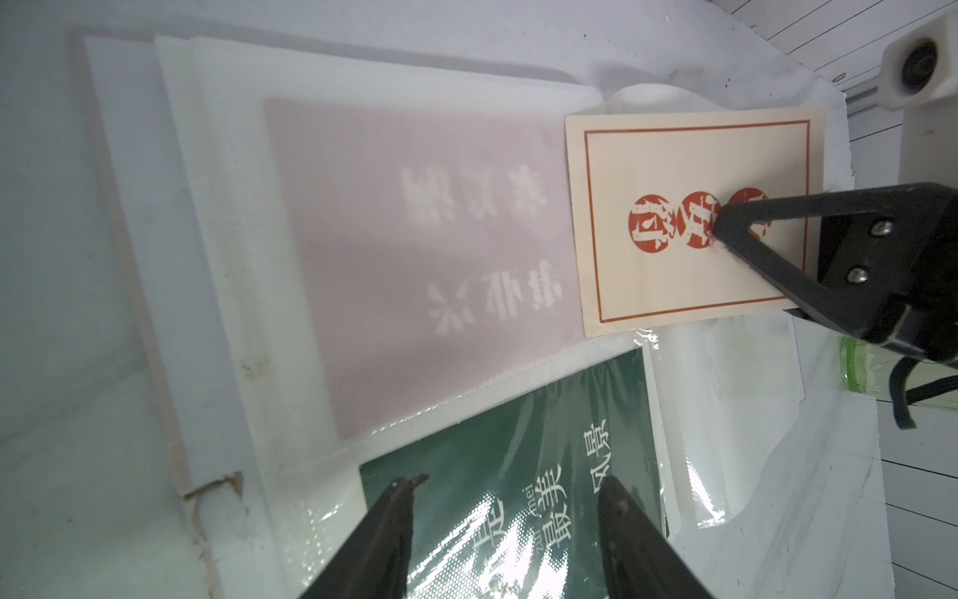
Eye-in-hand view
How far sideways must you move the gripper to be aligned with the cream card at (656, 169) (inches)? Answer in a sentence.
Laterally, the cream card at (656, 169) lies away from the gripper tips by 3.3 inches to the right.
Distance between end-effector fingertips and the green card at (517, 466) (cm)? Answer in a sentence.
The Euclidean distance from the gripper fingertips to the green card at (517, 466) is 5.1 centimeters.
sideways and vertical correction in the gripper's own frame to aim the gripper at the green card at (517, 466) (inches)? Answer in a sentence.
To line the gripper up with the green card at (517, 466) in its own frame, it should move 0.4 inches to the right and 1.4 inches down.
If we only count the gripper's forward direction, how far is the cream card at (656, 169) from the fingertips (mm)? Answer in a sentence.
Depth-wise, along the approach, the cream card at (656, 169) lies in front of the fingers by 121 millimeters.
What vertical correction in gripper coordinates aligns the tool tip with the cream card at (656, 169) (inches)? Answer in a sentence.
In the end effector's frame, the vertical correction needed to align with the cream card at (656, 169) is 2.6 inches up.
